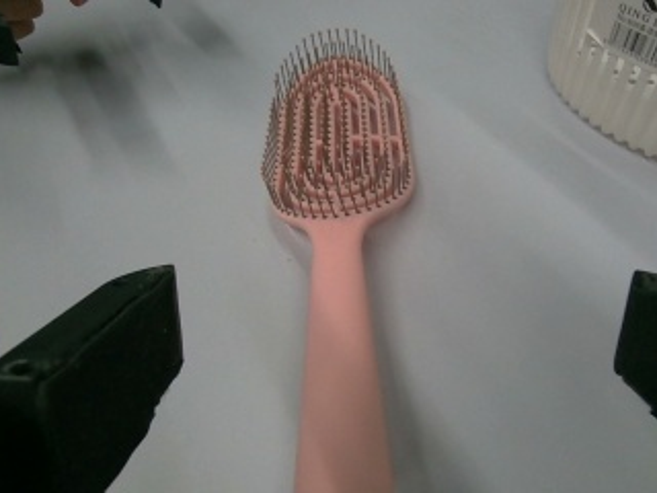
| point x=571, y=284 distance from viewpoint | 17.4 centimetres. |
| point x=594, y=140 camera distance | 21.3 centimetres. |
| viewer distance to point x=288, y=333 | 18.4 centimetres. |
